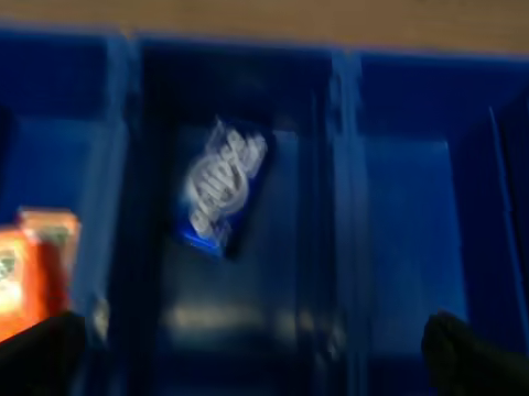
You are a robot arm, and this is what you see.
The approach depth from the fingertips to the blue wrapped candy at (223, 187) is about 10.9 centimeters.
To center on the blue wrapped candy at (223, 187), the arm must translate left.
